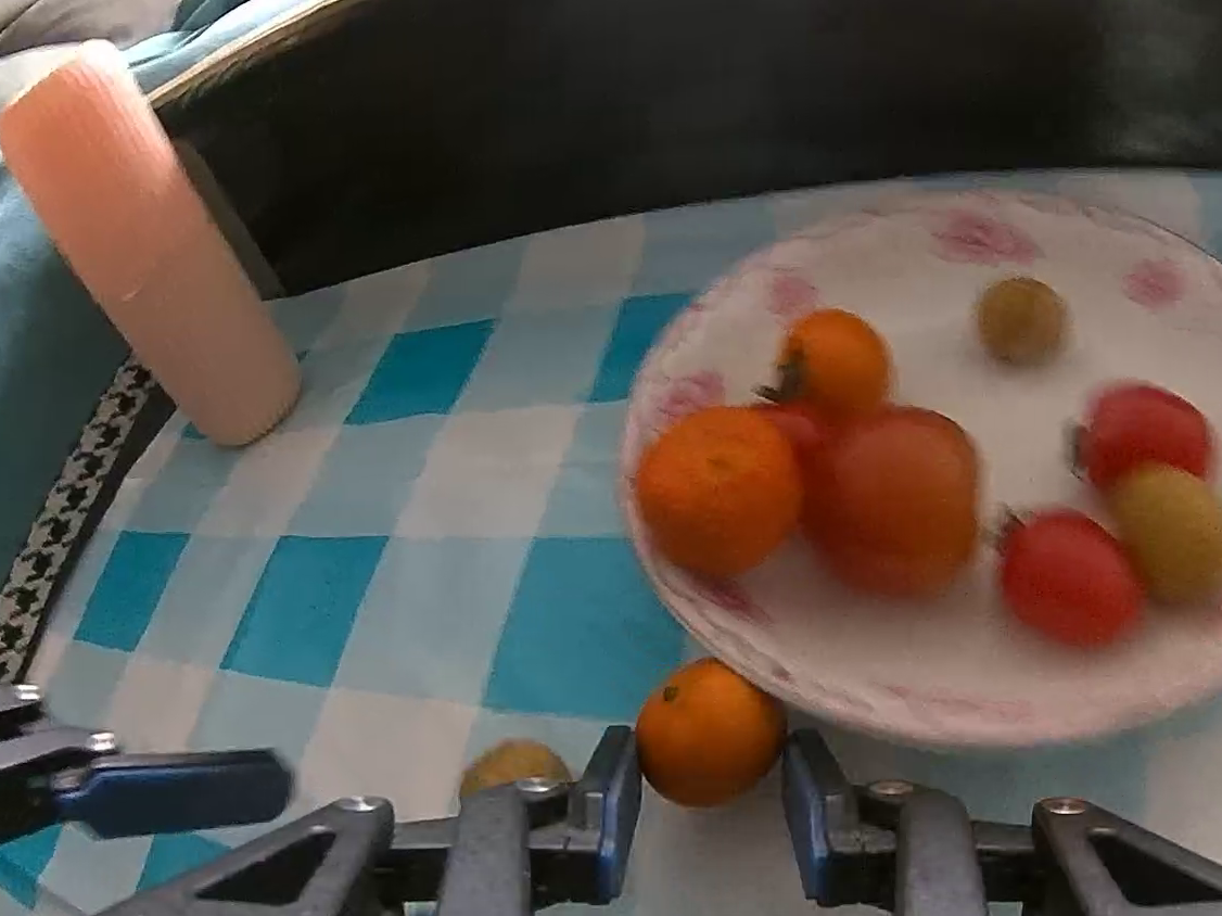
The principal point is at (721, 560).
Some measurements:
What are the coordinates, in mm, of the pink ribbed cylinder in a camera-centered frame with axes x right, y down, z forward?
(-208, -119, 233)

